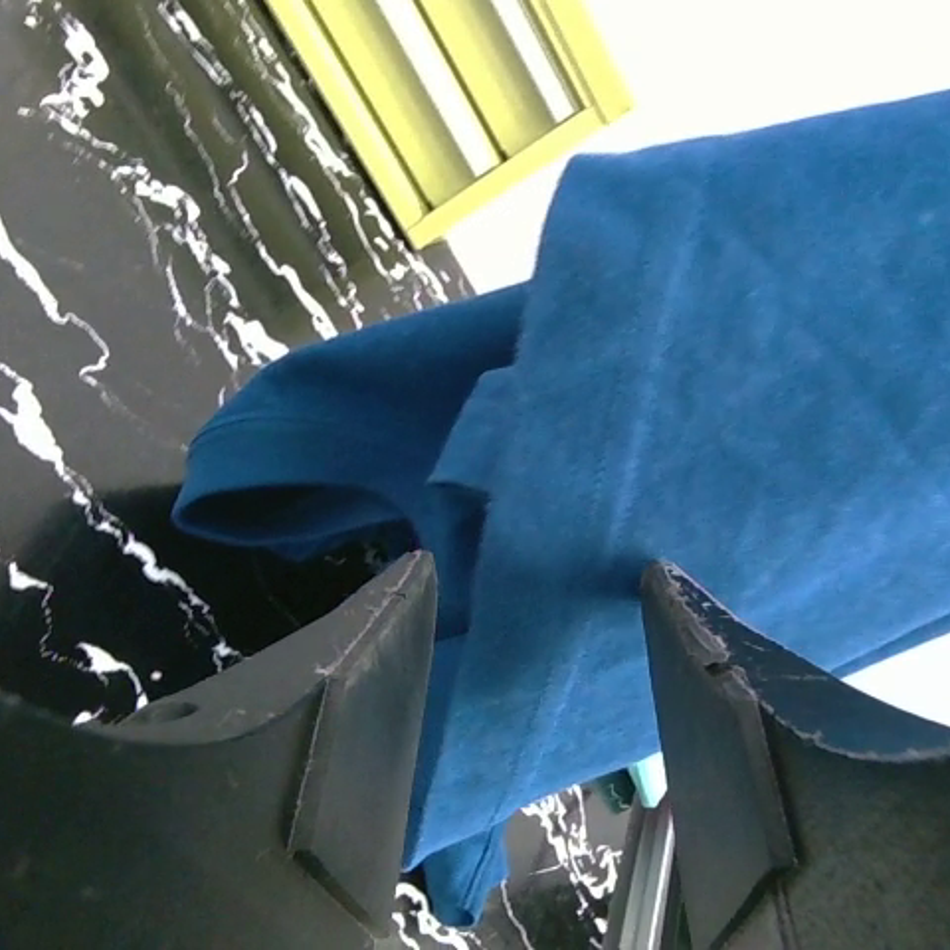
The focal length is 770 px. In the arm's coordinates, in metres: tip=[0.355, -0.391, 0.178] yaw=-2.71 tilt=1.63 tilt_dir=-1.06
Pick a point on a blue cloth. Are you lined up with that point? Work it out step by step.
Blue cloth: at (844, 365)
Where the gripper would land if lowered straight down: (535, 583)
Error right in the image ≈ 0.012 m
Error up in the image ≈ 0.034 m
Image right, in the arm's axes = (cos(yaw), sin(yaw)) = (cos(-2.71), sin(-2.71)) = (-0.908, -0.418)
Image up, in the arm's axes = (-sin(yaw), cos(yaw)) = (0.418, -0.908)
Move = error right × image right + error up × image up = 0.012 × (-0.908, -0.418) + 0.034 × (0.418, -0.908) = (0.003, -0.036) m
New position = tip + move = (0.355, -0.391) + (0.003, -0.036) = (0.358, -0.427) m
Length of the move = √(0.003² + (-0.036)²) = 0.036 m
Lined up (within 0.02 m)? 0.036 ≥ 0.02, so no
